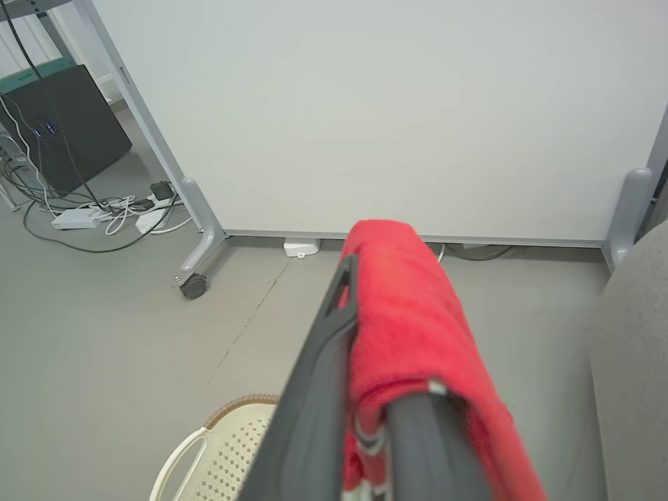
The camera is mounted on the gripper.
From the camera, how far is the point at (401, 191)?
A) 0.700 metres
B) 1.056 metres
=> A
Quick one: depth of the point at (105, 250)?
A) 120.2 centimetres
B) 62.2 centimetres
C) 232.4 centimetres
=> A
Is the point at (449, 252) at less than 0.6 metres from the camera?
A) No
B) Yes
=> A
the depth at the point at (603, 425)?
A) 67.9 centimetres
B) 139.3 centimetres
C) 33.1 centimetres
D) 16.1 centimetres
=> C
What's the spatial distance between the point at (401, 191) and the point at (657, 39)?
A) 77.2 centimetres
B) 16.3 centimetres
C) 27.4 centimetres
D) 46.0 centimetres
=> D
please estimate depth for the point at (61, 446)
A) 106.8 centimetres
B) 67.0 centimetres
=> B
